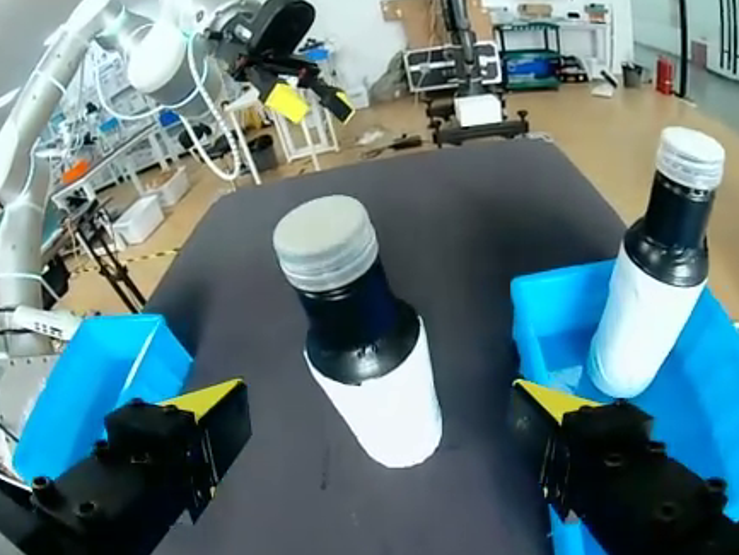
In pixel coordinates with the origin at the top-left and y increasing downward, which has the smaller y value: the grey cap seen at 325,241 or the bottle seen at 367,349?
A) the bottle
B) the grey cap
B) the grey cap
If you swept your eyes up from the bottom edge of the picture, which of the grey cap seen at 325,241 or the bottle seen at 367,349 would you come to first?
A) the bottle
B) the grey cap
A) the bottle
